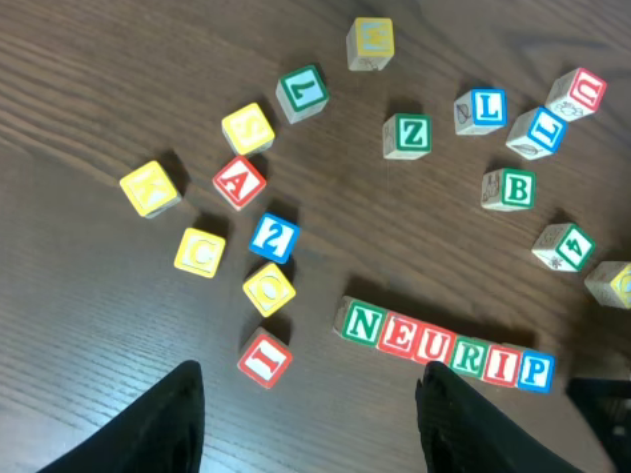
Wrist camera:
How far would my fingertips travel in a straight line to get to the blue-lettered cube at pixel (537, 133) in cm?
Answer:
roughly 34.5 cm
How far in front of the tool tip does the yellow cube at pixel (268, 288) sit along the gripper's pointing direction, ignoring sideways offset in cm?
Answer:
roughly 19.8 cm
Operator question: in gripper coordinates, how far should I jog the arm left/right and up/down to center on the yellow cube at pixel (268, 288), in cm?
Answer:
left: 2.9 cm; down: 10.5 cm
